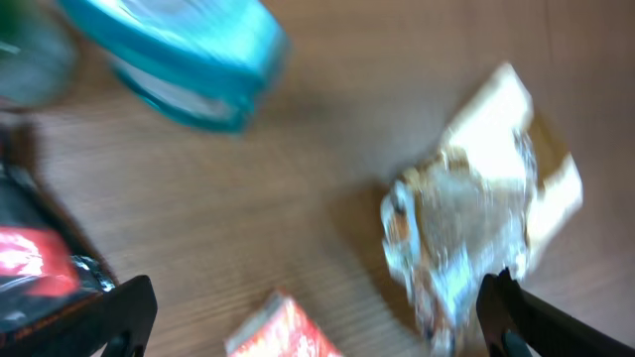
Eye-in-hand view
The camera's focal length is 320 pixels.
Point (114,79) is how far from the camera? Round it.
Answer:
20 cm
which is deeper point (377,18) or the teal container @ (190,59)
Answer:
point (377,18)
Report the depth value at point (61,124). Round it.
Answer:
19 cm
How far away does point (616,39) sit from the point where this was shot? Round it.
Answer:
37 cm
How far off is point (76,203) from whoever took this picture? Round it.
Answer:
19 cm
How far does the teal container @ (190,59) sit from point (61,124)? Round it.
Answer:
15 cm
